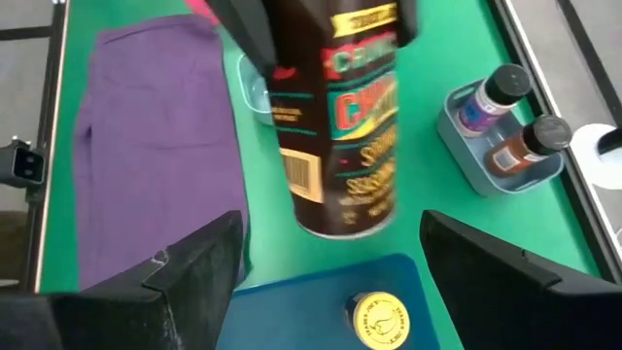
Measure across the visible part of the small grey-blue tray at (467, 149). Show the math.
True size ≈ 11.1 cm
Opposite edges: (465, 176), (517, 119)
Apparent size = √((517 - 465)² + (176 - 119)²) = 77 px
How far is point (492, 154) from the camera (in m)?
0.434
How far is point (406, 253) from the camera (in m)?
0.418
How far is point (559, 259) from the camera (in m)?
0.416
